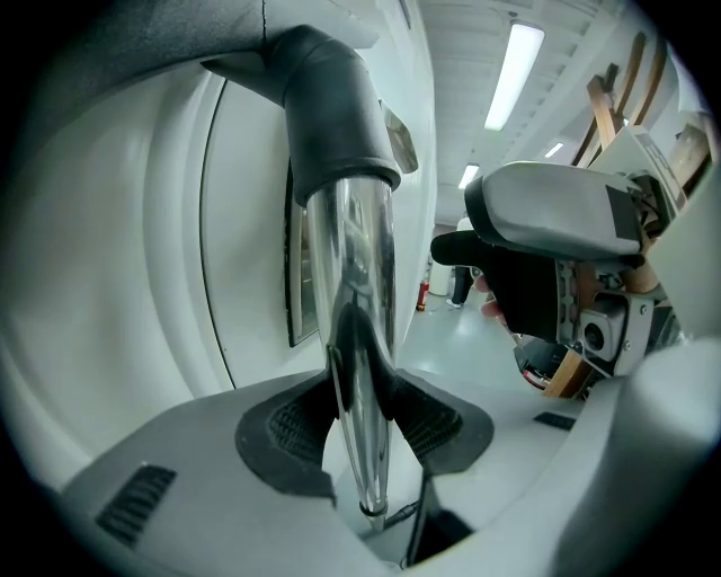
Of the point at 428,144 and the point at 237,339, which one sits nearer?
the point at 237,339

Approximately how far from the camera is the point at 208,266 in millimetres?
76

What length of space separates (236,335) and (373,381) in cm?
9.6

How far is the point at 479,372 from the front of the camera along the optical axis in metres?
1.485

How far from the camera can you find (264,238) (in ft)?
0.348

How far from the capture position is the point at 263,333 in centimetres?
12.1

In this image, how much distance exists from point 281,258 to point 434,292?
136.26 inches

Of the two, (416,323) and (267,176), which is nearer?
(267,176)

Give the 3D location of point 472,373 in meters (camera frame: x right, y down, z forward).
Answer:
(1.151, 0.907, 1.481)

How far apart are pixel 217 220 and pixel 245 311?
0.202ft

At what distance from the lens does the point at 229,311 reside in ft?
0.304

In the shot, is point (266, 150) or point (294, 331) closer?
point (266, 150)

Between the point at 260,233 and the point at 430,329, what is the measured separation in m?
2.324

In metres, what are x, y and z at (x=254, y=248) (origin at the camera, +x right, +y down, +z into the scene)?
(-0.072, -0.026, 0.101)

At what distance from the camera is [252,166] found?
0.270ft

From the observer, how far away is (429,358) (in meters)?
1.656

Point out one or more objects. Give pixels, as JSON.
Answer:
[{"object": "shiny chrome vacuum wand", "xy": [358, 293]}]

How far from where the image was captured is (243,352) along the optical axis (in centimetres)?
10.6
